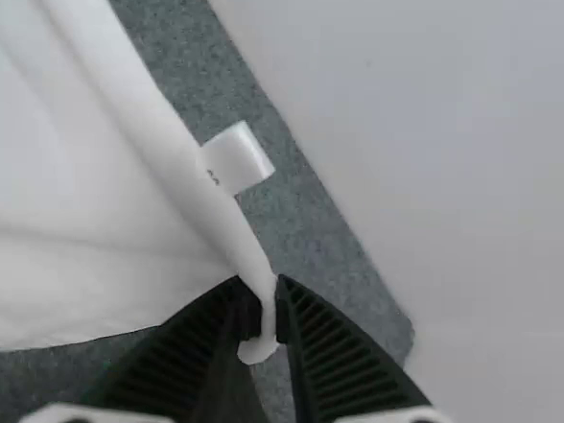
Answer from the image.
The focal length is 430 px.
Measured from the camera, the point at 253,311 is 5 inches away.
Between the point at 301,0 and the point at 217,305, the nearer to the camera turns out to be the point at 217,305.
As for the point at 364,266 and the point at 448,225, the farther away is the point at 364,266.
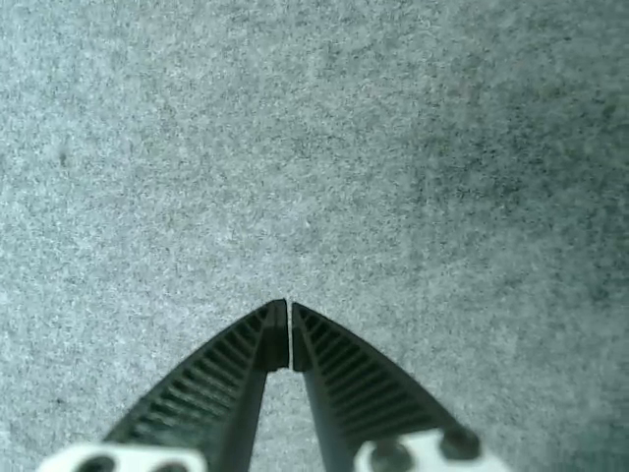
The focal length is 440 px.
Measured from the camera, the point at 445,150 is 9 inches away.
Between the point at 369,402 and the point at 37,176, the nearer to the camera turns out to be the point at 369,402.
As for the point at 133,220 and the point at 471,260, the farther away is the point at 133,220.
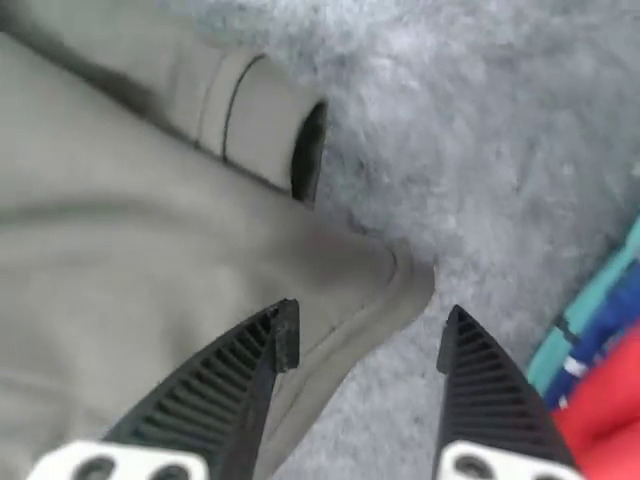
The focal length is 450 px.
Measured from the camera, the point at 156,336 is 7 inches away.
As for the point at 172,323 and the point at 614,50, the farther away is the point at 172,323.
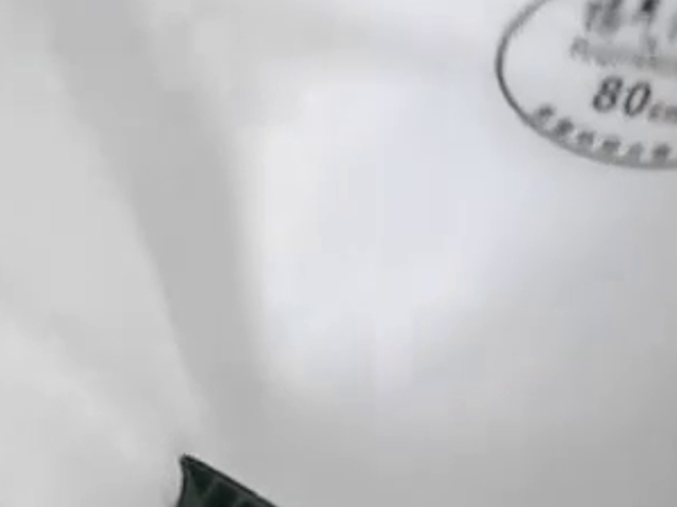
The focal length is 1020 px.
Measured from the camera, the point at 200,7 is 5 inches away.
